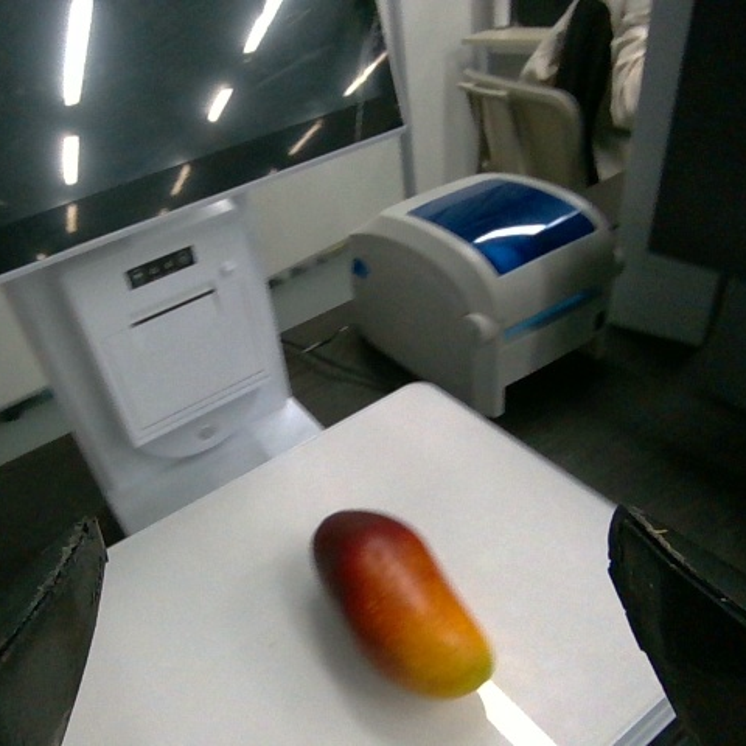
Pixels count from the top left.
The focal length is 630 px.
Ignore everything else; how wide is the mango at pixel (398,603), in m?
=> 0.056m
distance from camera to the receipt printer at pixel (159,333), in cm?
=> 43.2cm
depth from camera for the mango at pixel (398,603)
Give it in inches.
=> 12.2in
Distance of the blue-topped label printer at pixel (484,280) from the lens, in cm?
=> 53.4cm
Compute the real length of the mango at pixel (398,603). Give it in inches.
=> 4.5in
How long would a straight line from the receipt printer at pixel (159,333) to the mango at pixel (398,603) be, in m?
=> 0.239m
